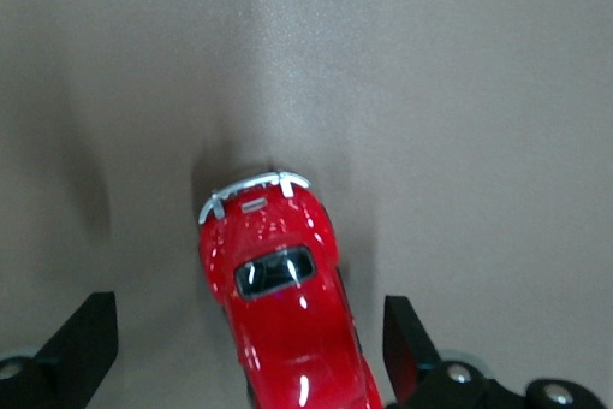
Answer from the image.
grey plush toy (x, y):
no grey plush toy in view
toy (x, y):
(289, 319)
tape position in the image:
not found
